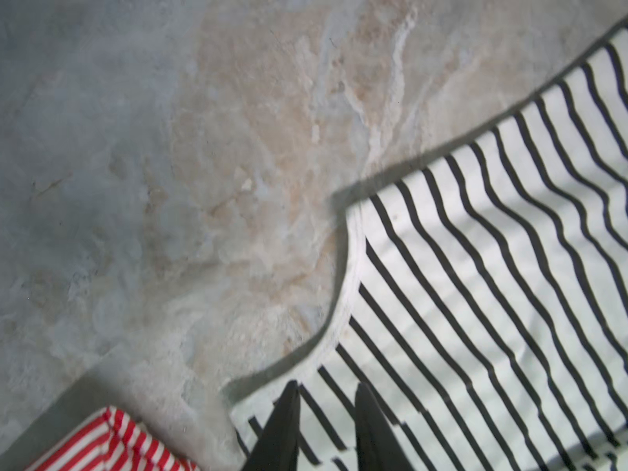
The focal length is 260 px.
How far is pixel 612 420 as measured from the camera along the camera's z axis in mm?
192

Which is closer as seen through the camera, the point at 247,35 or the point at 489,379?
the point at 247,35

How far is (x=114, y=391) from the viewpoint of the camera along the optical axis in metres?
0.184

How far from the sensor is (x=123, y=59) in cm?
16.8

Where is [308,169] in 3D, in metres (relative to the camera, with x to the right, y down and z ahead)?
(-0.003, -0.040, 0.175)

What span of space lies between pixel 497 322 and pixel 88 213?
0.286 meters

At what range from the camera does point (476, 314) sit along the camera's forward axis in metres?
0.185

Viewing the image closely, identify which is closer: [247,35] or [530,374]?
[247,35]

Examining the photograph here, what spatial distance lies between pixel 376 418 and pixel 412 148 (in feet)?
0.502

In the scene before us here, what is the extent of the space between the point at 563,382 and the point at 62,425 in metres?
0.361

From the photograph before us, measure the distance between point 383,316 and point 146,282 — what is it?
161 mm

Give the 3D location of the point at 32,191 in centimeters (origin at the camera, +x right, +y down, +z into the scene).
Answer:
(-17.4, -2.5, 17.3)

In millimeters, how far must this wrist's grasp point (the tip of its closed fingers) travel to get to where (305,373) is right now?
100

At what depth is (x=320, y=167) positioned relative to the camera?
175 millimetres

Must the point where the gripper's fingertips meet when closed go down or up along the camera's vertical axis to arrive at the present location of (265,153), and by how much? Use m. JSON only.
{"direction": "up", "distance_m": 0.102}

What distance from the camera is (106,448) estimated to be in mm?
155

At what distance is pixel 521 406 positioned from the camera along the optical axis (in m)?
0.190

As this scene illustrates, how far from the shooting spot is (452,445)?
19.2 cm

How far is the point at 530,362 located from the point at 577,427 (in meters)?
0.067

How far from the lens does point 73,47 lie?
16.7 centimetres

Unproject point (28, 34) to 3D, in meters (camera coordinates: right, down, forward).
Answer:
(-0.167, -0.111, 0.166)

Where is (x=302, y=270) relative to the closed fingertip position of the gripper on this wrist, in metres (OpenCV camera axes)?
(-0.011, -0.030, 0.087)

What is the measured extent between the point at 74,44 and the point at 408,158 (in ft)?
0.702

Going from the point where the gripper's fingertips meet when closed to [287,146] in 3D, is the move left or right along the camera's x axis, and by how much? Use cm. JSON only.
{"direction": "left", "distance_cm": 2.0}
